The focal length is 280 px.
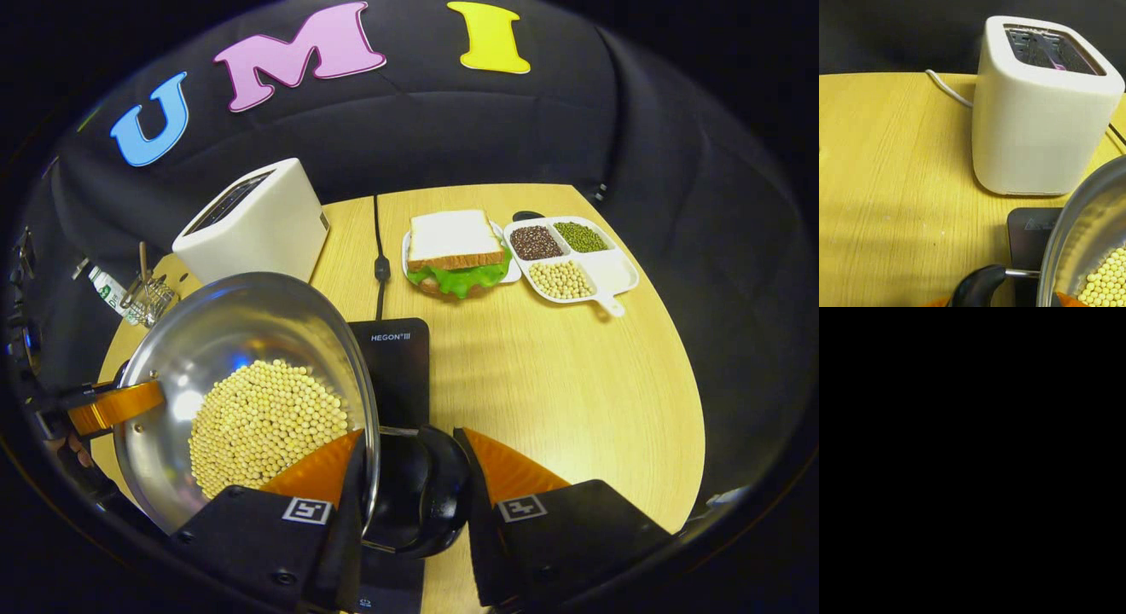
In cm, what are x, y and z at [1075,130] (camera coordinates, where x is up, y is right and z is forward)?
(2.3, 8.8, 22.6)

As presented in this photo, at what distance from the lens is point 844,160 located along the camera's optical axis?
1.055ft

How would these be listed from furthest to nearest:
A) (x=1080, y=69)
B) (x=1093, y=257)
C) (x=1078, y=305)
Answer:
(x=1080, y=69), (x=1093, y=257), (x=1078, y=305)

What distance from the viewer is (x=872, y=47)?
550 mm

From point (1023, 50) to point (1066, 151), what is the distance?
0.128 metres

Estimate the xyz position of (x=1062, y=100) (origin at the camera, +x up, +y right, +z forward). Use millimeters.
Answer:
(47, 69, 203)

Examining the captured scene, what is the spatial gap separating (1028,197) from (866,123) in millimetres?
255

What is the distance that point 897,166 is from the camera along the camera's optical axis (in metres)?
0.321

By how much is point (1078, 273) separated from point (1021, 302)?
0.054 metres

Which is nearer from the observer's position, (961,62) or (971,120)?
(971,120)

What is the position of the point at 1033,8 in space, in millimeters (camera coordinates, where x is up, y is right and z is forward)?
(349, 118, 501)

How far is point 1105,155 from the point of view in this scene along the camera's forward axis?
344 millimetres

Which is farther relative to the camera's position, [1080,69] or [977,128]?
[977,128]

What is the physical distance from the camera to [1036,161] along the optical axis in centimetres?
25.4

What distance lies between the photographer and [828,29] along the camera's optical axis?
494mm

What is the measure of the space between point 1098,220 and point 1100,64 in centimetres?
15.7

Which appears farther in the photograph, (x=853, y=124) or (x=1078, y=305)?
(x=853, y=124)

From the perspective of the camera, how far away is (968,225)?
266 millimetres

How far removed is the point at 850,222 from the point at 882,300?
9.7 centimetres

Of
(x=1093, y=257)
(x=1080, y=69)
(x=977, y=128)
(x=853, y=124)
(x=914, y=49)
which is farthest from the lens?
(x=914, y=49)

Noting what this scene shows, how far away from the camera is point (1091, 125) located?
0.221 metres

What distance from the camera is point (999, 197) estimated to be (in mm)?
295

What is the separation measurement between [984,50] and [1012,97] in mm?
91
